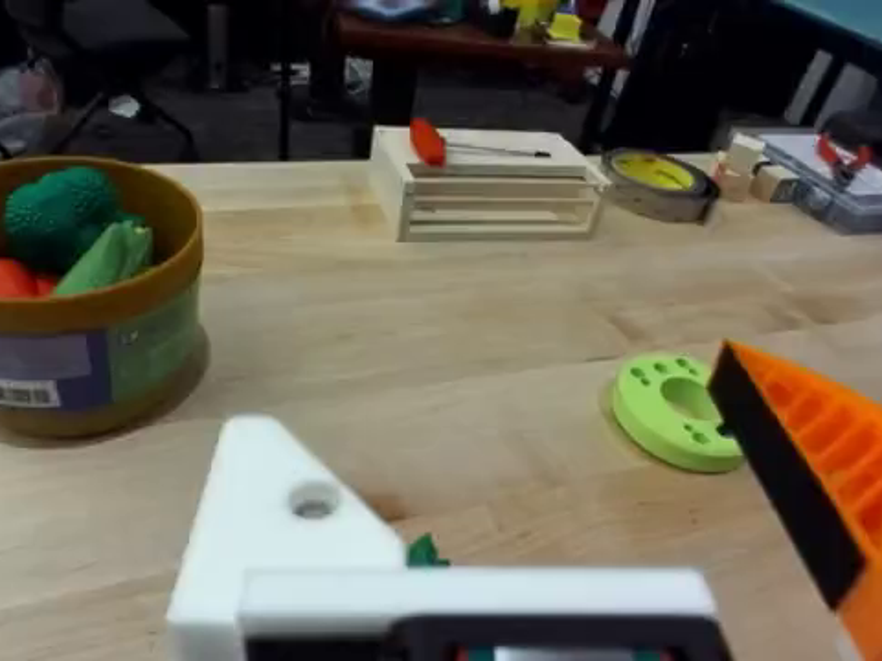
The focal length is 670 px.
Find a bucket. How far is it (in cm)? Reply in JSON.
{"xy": [65, 364], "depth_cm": 30.2}
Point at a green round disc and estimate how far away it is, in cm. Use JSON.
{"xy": [660, 404], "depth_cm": 40.5}
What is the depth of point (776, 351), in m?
0.50
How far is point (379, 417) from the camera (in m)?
0.39
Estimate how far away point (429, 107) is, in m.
3.22
